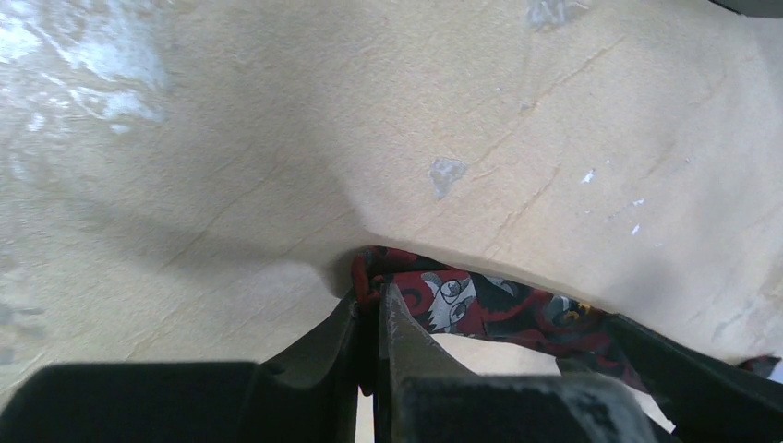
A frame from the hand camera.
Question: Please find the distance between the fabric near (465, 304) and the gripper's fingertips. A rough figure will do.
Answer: 0.06 m

